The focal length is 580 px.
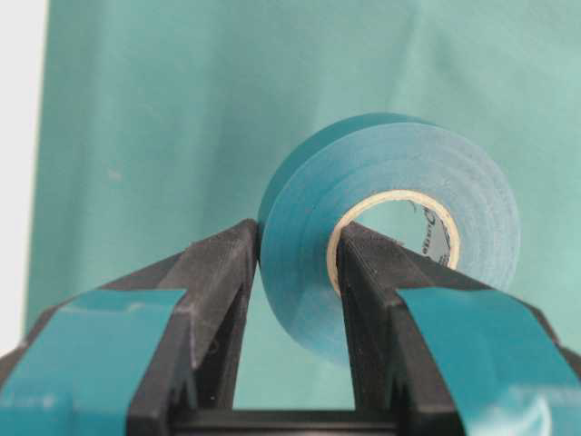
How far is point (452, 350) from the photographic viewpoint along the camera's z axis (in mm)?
75

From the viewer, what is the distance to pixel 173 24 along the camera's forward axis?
0.216 metres

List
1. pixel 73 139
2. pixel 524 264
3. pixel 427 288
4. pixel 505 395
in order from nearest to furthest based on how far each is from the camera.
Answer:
pixel 505 395 < pixel 427 288 < pixel 73 139 < pixel 524 264

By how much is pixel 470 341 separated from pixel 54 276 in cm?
18.6

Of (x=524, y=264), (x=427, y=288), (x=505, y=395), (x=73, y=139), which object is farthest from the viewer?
(x=524, y=264)

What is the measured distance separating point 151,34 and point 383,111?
0.097 metres

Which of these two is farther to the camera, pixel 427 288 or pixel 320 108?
pixel 320 108

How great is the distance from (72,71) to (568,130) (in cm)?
20.8

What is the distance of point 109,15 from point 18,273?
10.5 centimetres

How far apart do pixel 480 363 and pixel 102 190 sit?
179 millimetres

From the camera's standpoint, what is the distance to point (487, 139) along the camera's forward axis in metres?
0.248

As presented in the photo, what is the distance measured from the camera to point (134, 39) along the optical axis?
215 mm

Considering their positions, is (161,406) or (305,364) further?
(305,364)

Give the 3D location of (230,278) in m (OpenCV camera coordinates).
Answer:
(-0.010, 0.013, 0.120)

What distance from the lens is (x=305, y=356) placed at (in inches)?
9.86

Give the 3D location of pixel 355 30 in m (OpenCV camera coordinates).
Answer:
(0.030, -0.073, 0.229)

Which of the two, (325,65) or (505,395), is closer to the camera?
(505,395)

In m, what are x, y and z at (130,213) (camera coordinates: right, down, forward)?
(-0.059, 0.000, 0.225)

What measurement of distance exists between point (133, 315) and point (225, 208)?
0.148 m

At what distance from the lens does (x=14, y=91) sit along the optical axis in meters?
0.211

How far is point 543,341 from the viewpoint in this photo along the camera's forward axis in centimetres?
7.4

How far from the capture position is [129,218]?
226mm

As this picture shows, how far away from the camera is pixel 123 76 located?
0.709 ft
